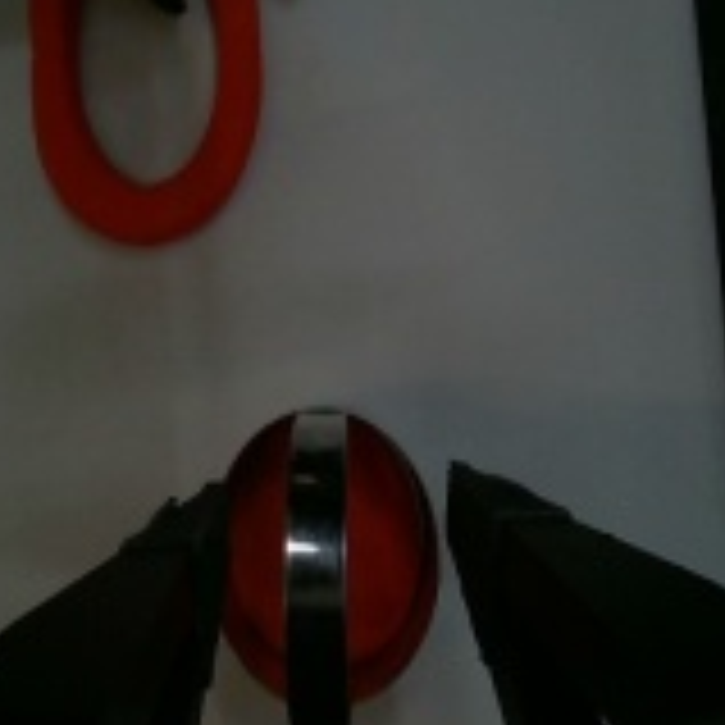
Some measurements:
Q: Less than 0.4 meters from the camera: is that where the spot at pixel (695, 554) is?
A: yes
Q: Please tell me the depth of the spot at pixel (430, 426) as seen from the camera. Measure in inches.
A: 7.4 inches
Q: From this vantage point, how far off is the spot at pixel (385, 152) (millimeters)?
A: 191 millimeters
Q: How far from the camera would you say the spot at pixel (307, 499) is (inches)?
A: 5.5 inches
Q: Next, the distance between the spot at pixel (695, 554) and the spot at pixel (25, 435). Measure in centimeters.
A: 17.7 centimeters
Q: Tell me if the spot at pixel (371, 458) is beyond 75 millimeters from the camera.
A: yes
